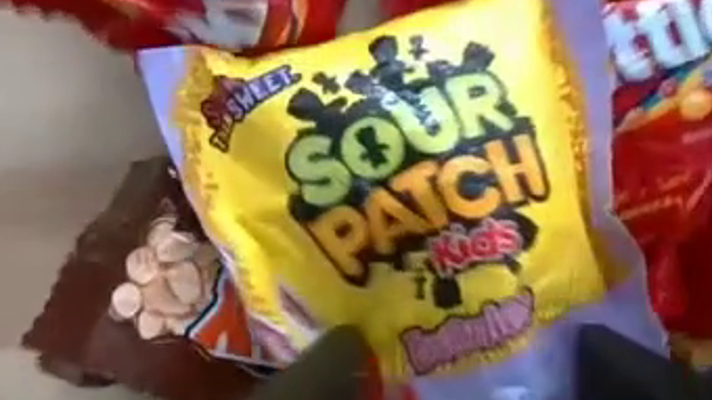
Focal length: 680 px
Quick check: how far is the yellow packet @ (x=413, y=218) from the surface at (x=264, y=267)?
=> roughly 23 mm
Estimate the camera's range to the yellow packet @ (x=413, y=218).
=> roughly 92 mm
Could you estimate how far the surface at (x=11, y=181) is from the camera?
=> roughly 128 mm
